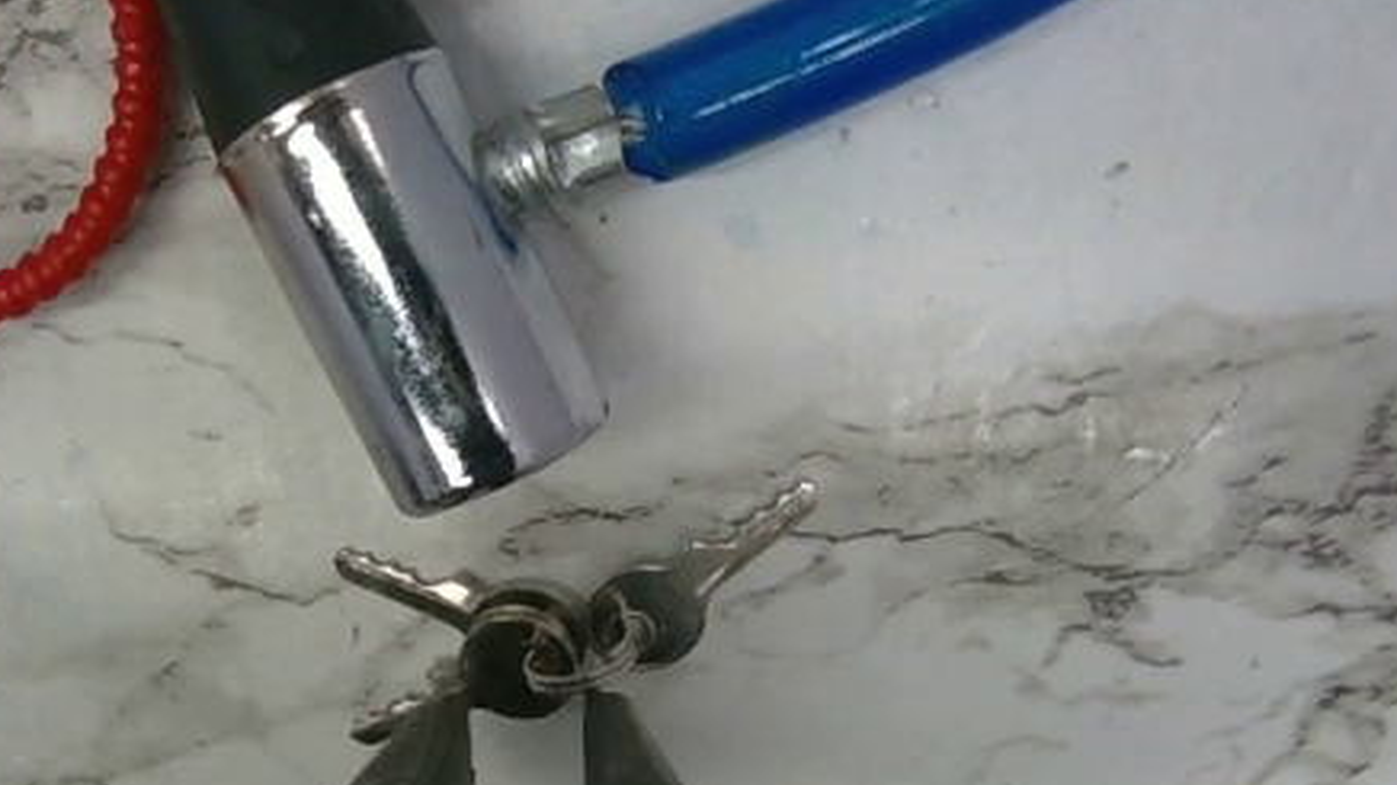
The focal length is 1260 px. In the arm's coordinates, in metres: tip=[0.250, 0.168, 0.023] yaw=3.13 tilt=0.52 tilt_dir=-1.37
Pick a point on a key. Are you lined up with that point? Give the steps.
Key: pixel (652, 607)
Going straight down, the gripper lands at: (541, 680)
Error right in the picture: about 0.014 m
Error up in the picture: about 0.012 m
Picture right, in the arm's axes = (cos(yaw), sin(yaw)) = (cos(3.13), sin(3.13)) = (-1.000, 0.012)
Picture up, in the arm's axes = (-sin(yaw), cos(yaw)) = (-0.012, -1.000)
Move = error right * picture right + error up * picture up = 0.014 * (-1.000, 0.012) + 0.012 * (-0.012, -1.000) = (-0.014, -0.012) m
Goal = tip + move = (0.250, 0.168) + (-0.014, -0.012) = (0.236, 0.156) m
Length of the move = sqrt((-0.014)^2 + (-0.012)^2) = 0.018 m
Lined up (within 0.02 m)? 0.018 < 0.02, so yes
